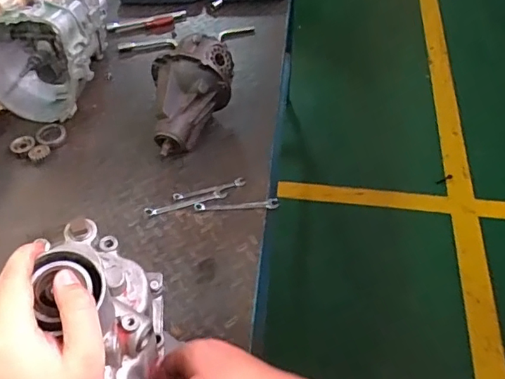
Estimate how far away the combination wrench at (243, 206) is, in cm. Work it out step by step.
Edges: (193, 206), (279, 203)
Actual span across the view ≈ 18.0 cm
Span in pixels = √((279 − 193)² + (206 − 203)²) = 86 px
Focal length ≈ 500 px
Distance = focal length × actual span / span in pixels = 500 × 18.0 / 86 = 104.7 cm
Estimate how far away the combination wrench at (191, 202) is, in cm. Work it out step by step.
Edges: (145, 213), (227, 193)
Actual span across the view ≈ 18.2 cm
Span in pixels = √((227 − 145)² + (213 − 193)²) = 84 px
Distance = focal length × actual span / span in pixels = 500 × 18.2 / 84 = 108.3 cm
